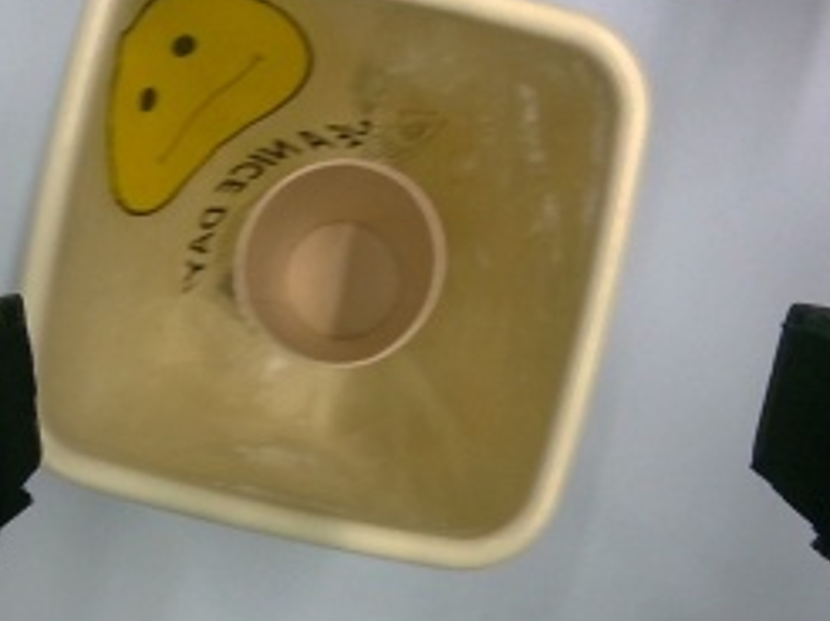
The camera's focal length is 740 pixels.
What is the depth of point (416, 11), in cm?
20.2
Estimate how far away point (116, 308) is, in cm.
25.2
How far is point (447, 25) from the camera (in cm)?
20.5
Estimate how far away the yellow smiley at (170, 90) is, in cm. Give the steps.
Physical size: about 6.6 cm
Endpoints: (108, 144), (273, 4)
Size in pixels = sqrt((273 - 108)^2 + (144 - 4)^2) = 216 px
Depth = focal length * physical size / size in pixels = 740 * 6.6 / 216 = 22.6 cm
